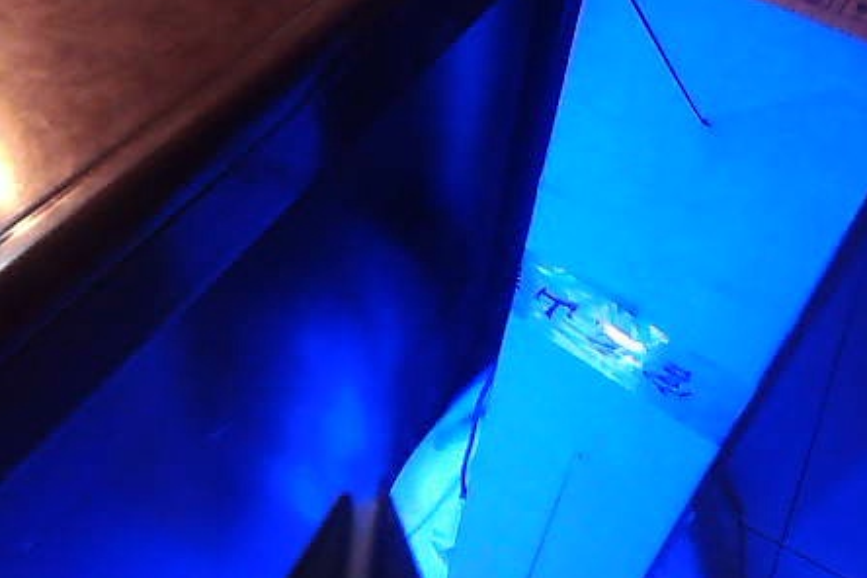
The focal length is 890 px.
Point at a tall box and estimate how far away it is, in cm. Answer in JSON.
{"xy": [772, 2], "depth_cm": 28.2}
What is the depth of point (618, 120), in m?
0.34
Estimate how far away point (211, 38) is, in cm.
29.6
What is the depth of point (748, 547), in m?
1.02
